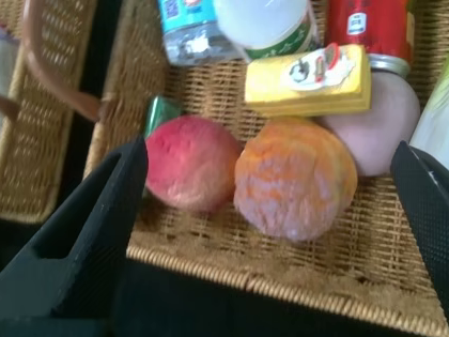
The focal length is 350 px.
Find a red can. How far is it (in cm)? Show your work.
Position in the image: (370, 16)
Edge pixels: (327, 20), (412, 24)
Apparent span = √((412 - 327)² + (24 - 20)²) = 85 px
True span ≈ 5.1 cm
Depth = focal length × true span / apparent span = 350 × 5.1 / 85 = 21.0 cm
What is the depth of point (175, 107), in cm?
28.6
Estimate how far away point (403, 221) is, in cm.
23.8
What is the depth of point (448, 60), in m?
0.194
